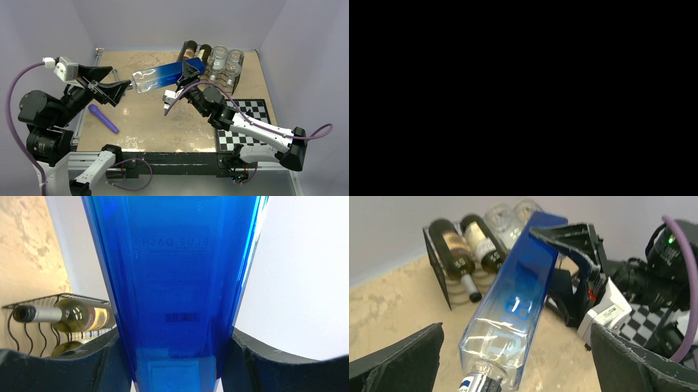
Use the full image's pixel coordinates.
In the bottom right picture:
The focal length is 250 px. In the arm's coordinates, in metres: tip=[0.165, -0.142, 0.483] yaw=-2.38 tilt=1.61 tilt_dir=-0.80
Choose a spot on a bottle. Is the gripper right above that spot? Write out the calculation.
Bottle: pixel (512, 302)
Spot straight below the gripper: (505, 388)
Error right in the picture ≈ 0.001 m
Error up in the picture ≈ 0.083 m
Picture right, in the arm's axes = (cos(yaw), sin(yaw)) = (cos(-2.38), sin(-2.38)) = (-0.724, -0.690)
Picture up, in the arm's axes = (-sin(yaw), cos(yaw)) = (0.690, -0.724)
Move = error right * picture right + error up * picture up = 0.001 * (-0.724, -0.690) + 0.083 * (0.690, -0.724) = (0.057, -0.061) m
Goal = tip + move = (0.165, -0.142) + (0.057, -0.061) = (0.222, -0.203) m
Length of the move = sqrt(0.057^2 + (-0.061)^2) = 0.083 m
Lined up (within 0.02 m)? 0.083 >= 0.02, so no
